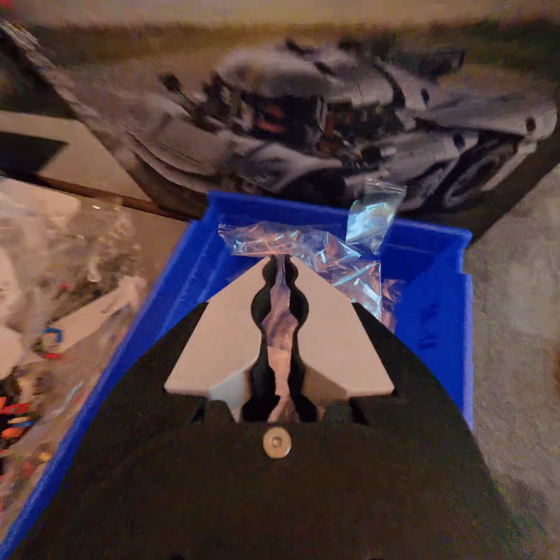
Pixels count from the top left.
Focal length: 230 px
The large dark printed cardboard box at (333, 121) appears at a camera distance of 14.2 centimetres.
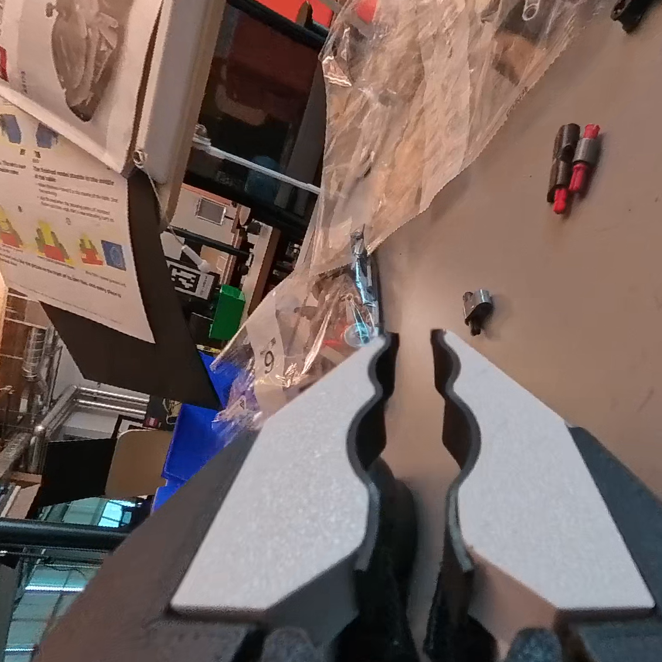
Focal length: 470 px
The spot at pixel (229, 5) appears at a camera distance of 120.7 centimetres.
